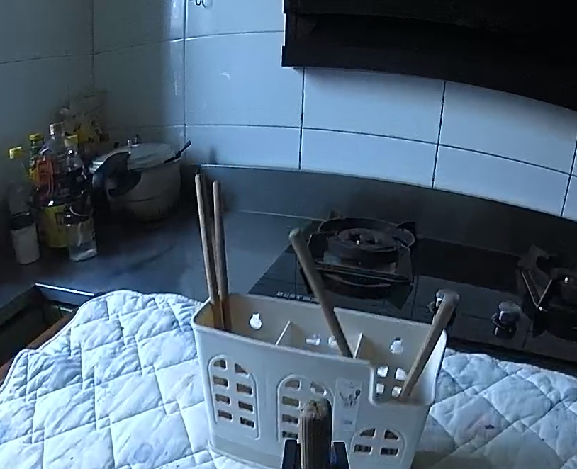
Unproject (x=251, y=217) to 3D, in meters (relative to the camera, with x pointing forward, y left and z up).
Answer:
(1.104, 0.091, 0.045)

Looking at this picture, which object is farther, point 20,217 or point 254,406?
point 20,217

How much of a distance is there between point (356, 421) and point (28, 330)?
73.5 cm

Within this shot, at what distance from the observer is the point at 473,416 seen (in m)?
0.415

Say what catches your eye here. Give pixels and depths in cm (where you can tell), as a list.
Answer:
- gas stove (459, 296)
- pot (140, 176): 99.2 cm

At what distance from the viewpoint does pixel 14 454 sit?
0.347 meters

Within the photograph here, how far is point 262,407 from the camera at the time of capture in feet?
1.083

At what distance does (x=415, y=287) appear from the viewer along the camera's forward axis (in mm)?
757

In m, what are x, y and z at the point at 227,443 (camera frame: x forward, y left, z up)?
(0.364, 0.058, -0.188)

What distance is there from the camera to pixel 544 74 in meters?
0.781

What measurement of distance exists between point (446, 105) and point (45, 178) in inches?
35.91

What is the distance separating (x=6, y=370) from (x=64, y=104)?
2.842 ft

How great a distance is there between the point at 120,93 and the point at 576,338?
1284 mm

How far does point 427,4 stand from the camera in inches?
31.43

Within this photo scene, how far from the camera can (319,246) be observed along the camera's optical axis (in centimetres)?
82.2

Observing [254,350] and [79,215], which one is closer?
[254,350]

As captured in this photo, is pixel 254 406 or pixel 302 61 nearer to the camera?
pixel 254 406

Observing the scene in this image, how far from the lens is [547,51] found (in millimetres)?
762
